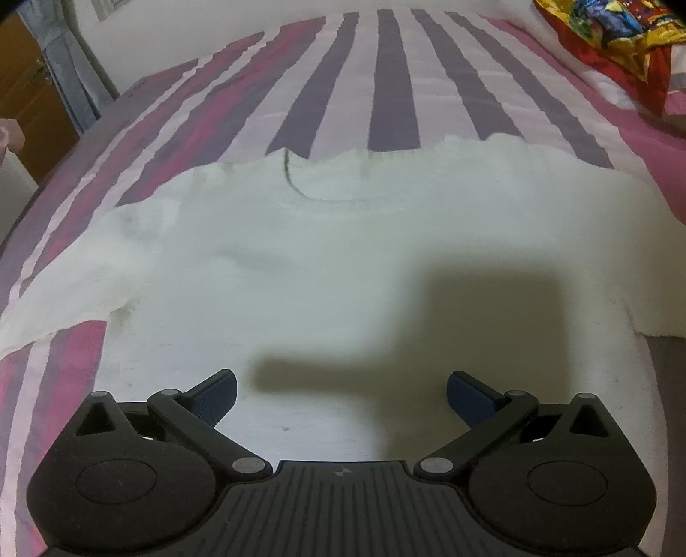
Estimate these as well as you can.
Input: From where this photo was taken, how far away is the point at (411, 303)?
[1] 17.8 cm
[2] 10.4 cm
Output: 1
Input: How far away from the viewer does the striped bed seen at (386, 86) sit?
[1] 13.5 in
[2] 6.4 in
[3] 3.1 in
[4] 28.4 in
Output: 1
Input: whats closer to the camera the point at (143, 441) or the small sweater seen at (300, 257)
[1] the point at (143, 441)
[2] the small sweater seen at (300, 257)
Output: 1
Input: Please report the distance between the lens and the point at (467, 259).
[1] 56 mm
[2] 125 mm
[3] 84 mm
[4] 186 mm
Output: 4
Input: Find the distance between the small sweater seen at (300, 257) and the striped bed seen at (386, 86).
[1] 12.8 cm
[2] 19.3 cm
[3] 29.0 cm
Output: 3
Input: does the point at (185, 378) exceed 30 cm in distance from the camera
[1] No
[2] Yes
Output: 1
